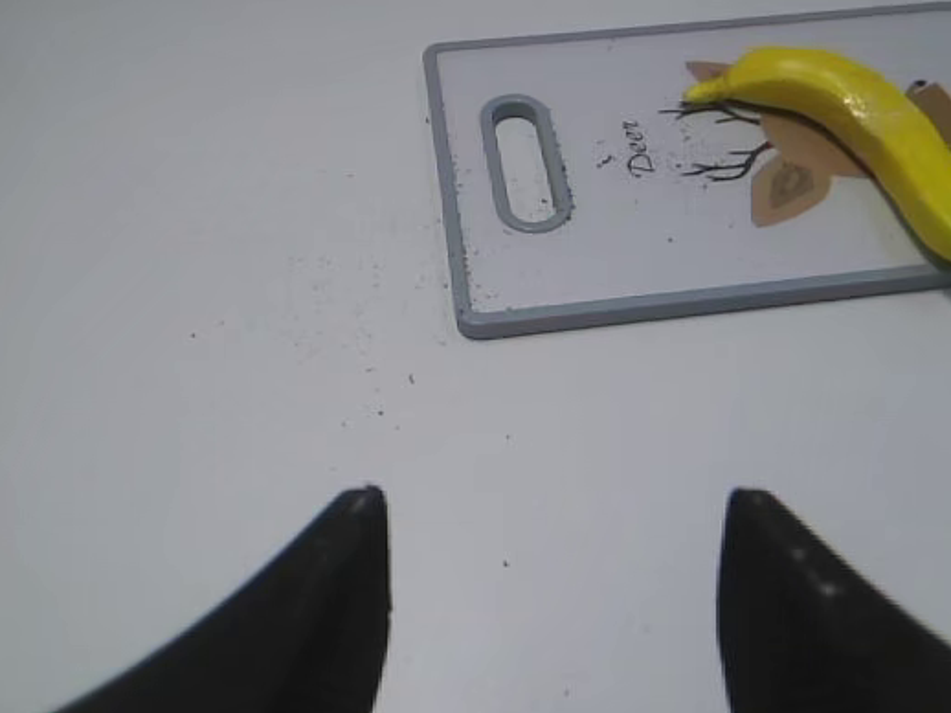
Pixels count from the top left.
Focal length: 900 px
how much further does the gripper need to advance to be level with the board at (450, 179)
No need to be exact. Approximately 38 centimetres
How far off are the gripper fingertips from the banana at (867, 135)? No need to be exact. Approximately 41 centimetres
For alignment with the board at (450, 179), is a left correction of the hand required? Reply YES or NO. YES
